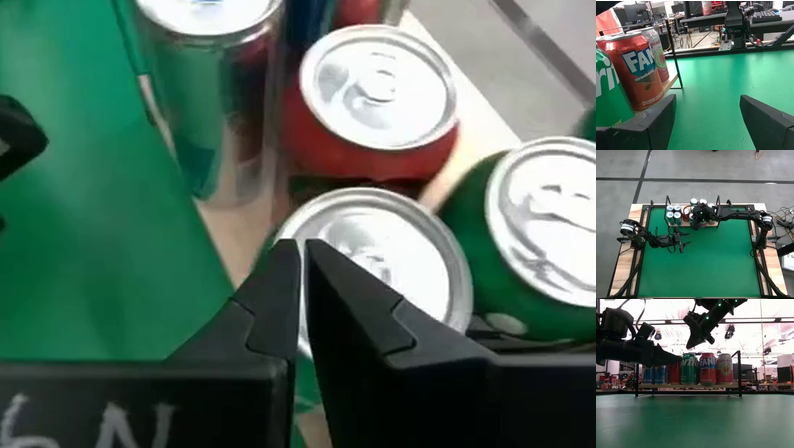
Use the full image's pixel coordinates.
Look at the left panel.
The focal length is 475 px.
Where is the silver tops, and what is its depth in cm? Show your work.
Pixel: (385, 258)
Edges: (310, 202), (469, 283)
Size in pixels = sqrt((469 - 310)**2 + (283 - 202)**2) = 178 px
Physical size ~ 4.8 cm
Distance = focal length * physical size / size in pixels = 475 * 4.8 / 178 = 12.8 cm
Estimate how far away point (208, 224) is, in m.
0.27
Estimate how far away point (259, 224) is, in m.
0.26
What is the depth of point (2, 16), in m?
0.39
